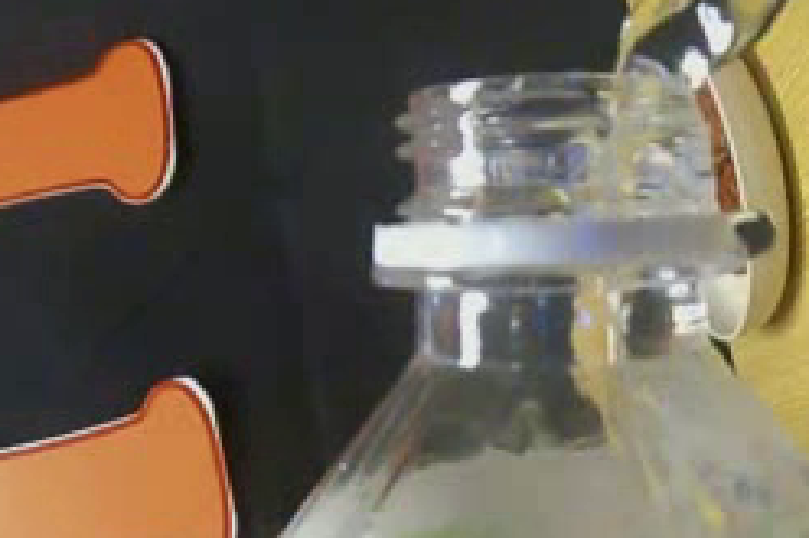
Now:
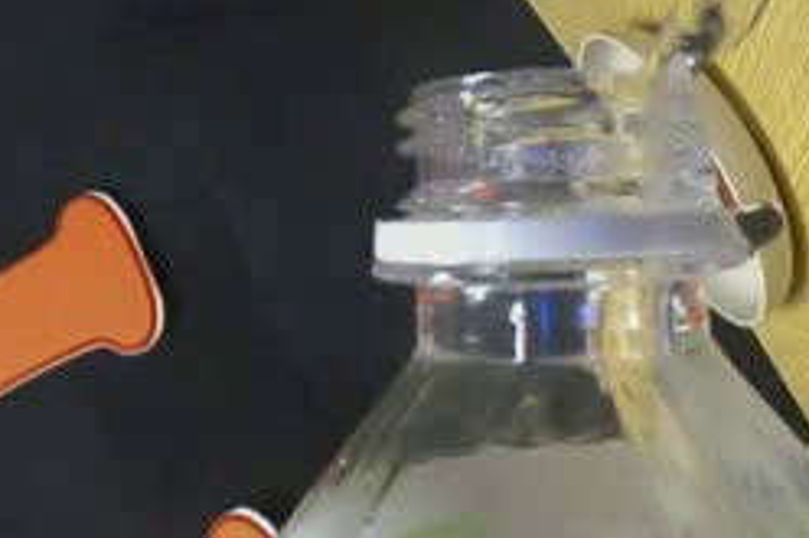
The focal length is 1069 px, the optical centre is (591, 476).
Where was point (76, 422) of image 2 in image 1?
[55, 252]
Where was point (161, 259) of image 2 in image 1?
[186, 119]
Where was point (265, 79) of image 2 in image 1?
out of view
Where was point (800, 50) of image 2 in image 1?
out of view
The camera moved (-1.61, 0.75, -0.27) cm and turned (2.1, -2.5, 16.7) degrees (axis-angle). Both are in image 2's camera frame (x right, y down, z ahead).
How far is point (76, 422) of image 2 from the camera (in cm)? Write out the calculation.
Same point in image 1: (55, 252)
Lens distortion: too large to triangulate
Depth by eye ≈ 75.3 cm
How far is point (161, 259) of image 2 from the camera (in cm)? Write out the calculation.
Same point in image 1: (186, 119)
Lens distortion: too large to triangulate
Depth by eye ≈ 76.6 cm
